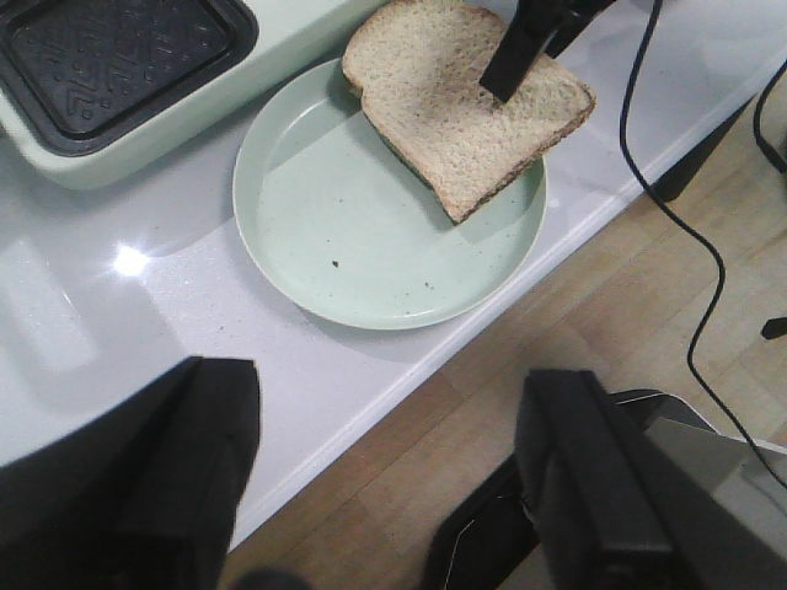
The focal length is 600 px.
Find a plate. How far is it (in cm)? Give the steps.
Pixel: (342, 228)
Edges: (242, 145), (509, 277)
Apparent span = sqrt((509 - 242)^2 + (277 - 145)^2) = 298 px
True span ≈ 17.7 cm
Depth = focal length * true span / apparent span = 600 * 17.7 / 298 = 35.6 cm
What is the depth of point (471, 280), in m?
0.350
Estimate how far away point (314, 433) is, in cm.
33.0
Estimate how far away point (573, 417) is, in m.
0.094
